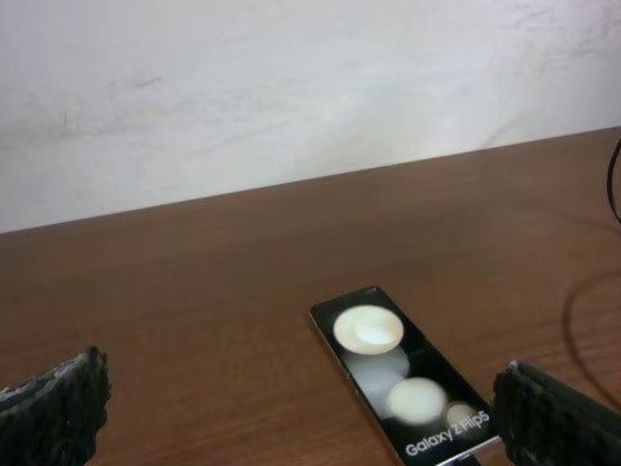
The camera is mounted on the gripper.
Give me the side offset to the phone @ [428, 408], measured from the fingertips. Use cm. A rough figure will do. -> 8 centimeters to the right
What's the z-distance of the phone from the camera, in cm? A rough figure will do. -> 28 centimeters
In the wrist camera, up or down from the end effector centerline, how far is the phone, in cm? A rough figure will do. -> 15 centimeters down
